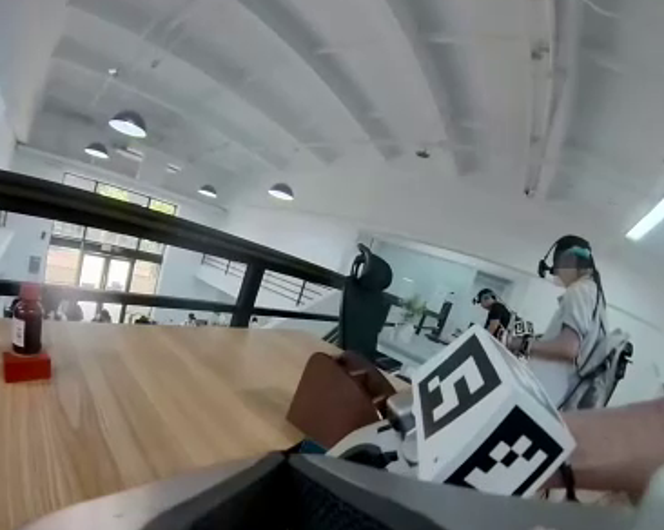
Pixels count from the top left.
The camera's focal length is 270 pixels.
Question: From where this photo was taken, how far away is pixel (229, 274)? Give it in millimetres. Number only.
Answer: 7283

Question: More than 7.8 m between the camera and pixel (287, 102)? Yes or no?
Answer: no

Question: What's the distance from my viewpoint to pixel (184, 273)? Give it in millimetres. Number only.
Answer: 7252

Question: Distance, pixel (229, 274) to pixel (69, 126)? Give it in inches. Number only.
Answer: 216.5

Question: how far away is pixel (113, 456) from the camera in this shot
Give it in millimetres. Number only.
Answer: 171

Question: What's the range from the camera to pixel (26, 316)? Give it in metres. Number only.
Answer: 0.230

